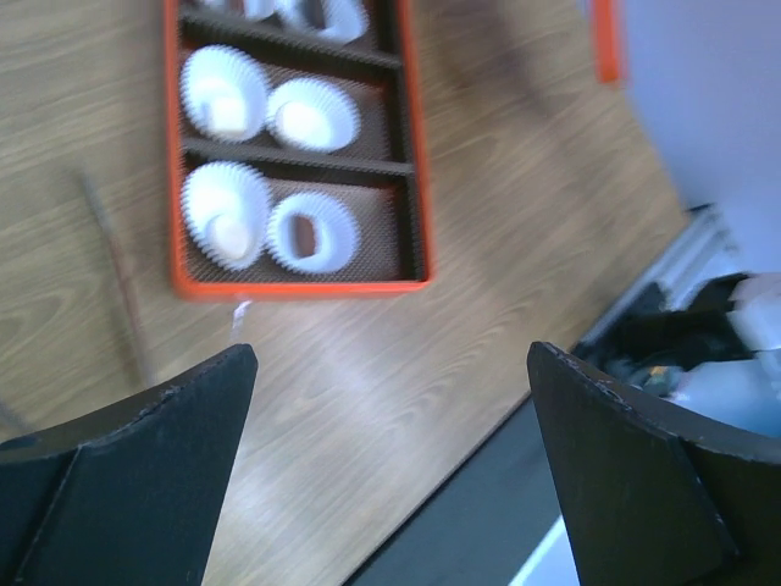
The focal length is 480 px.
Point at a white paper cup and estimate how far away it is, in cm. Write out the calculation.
Location: (337, 237)
Edge pixels: (269, 233), (359, 233)
Size in the image = 359 - 269 = 90 px
True size ~ 7.6 cm
Depth = focal length * true size / size in the image = 480 * 7.6 / 90 = 40.5 cm
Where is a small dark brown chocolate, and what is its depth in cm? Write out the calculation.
Location: (305, 228)
Edge pixels: (303, 216), (307, 257)
Size in the image = sqrt((307 - 303)**2 + (257 - 216)**2) = 41 px
True size ~ 3.4 cm
Depth = focal length * true size / size in the image = 480 * 3.4 / 41 = 39.8 cm
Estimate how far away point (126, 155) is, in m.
0.358
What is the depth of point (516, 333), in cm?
51.2
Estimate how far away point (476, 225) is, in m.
0.509
